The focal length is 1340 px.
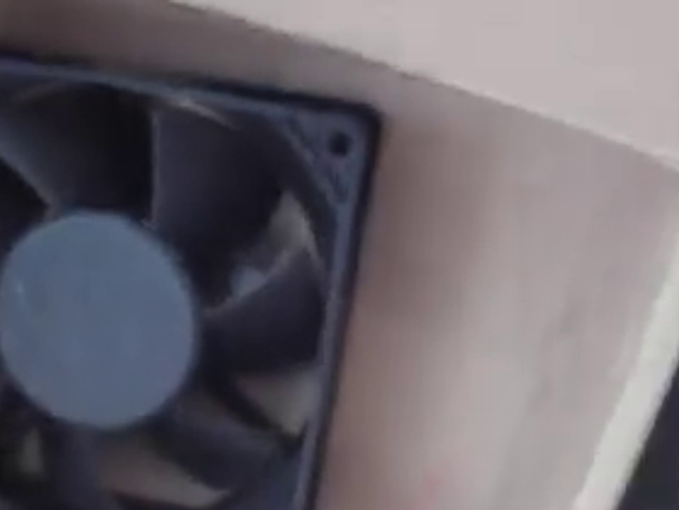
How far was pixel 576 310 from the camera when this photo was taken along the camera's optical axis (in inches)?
10.22

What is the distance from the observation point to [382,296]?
27.0cm

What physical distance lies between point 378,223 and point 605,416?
0.089 m

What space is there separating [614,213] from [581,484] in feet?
0.251

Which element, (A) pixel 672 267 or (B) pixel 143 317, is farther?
(B) pixel 143 317

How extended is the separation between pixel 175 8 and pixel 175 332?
66 millimetres

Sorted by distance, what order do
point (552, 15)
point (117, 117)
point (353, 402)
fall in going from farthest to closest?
point (353, 402) → point (117, 117) → point (552, 15)

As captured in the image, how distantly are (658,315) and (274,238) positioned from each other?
0.093 m

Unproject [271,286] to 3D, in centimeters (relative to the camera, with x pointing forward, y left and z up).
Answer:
(24.9, 1.3, -0.6)

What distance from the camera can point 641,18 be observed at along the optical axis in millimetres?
159

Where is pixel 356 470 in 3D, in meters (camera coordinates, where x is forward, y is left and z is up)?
(0.279, -0.004, -0.045)

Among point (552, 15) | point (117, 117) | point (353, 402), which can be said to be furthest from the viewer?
point (353, 402)

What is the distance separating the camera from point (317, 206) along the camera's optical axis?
24.4cm

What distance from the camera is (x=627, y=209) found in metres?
0.239

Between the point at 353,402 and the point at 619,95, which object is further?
the point at 353,402

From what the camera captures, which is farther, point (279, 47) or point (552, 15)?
point (279, 47)

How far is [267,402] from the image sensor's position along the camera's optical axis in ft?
0.878

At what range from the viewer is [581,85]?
0.169 meters

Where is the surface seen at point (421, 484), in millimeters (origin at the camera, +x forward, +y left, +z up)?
(278, -18, -48)

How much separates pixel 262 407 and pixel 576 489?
0.091 metres

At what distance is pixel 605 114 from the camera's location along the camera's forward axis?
172 mm

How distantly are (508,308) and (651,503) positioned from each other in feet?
0.179

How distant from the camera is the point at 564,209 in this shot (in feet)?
0.859
